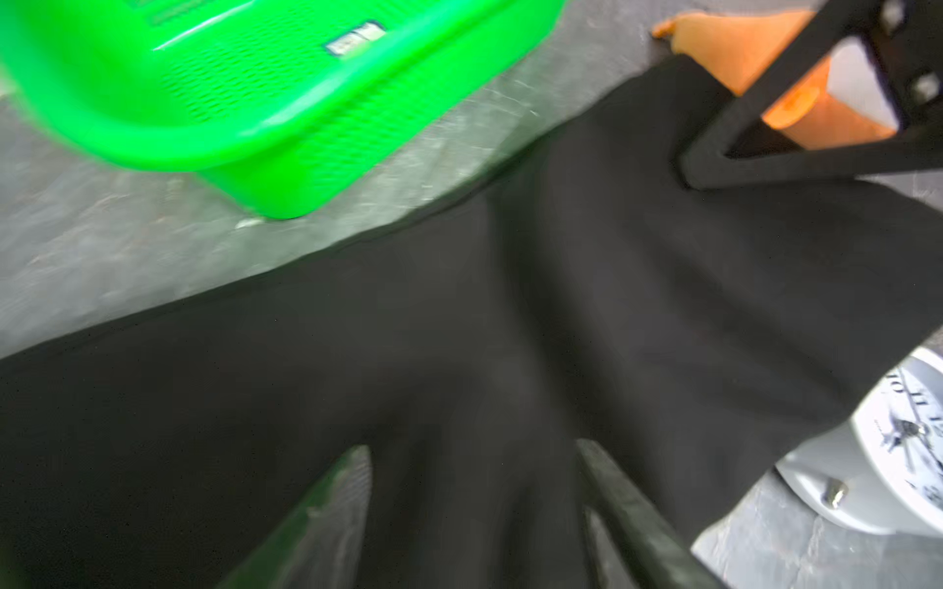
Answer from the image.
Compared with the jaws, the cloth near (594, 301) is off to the right.
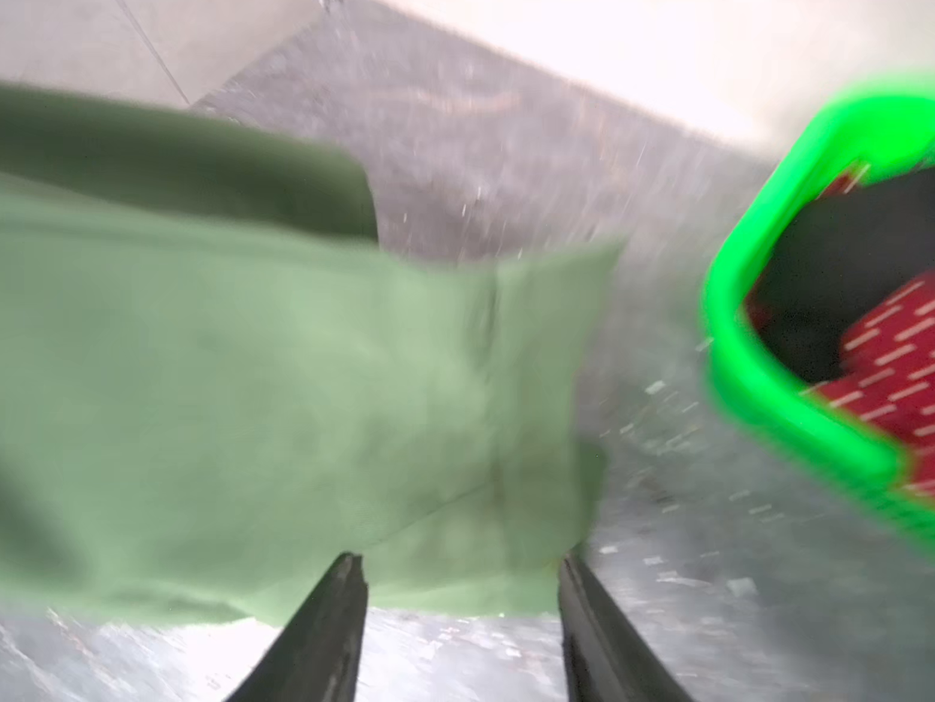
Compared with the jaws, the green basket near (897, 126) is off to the right.
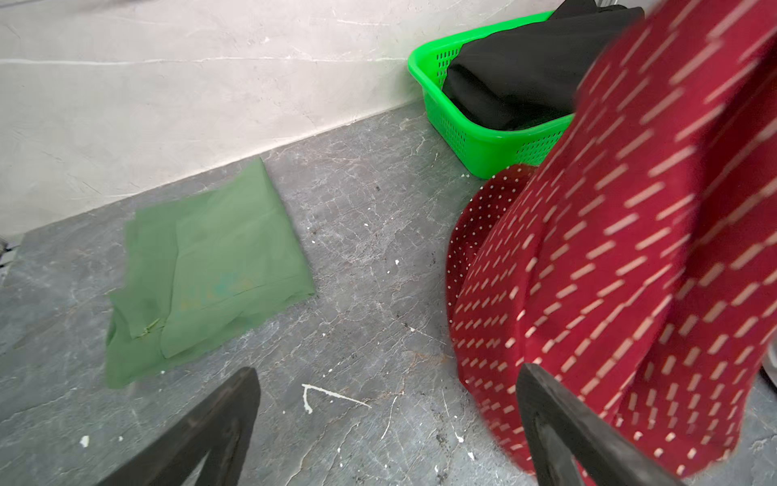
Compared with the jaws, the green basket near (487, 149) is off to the right.
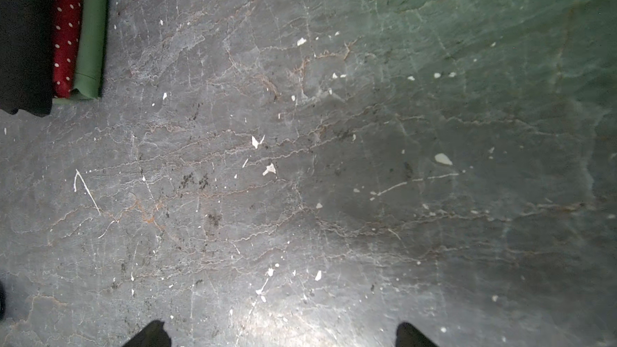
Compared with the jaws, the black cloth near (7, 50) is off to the left.
